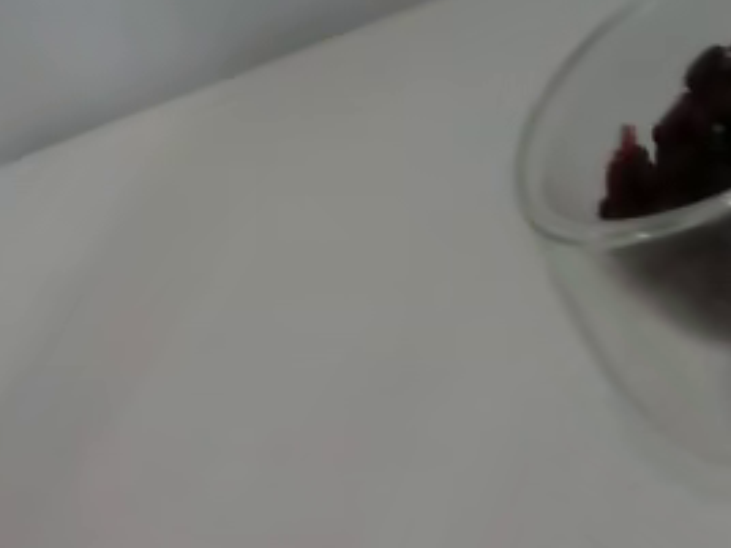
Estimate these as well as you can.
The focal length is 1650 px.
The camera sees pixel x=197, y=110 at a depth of 68.8 cm.
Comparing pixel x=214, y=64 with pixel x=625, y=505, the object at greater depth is pixel x=214, y=64.
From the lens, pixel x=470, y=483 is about 38.8 cm away.
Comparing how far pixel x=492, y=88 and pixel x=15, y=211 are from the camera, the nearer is pixel x=492, y=88.
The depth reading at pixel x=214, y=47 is 69.9 cm.
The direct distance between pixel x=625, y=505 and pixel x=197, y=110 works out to 37.8 cm.
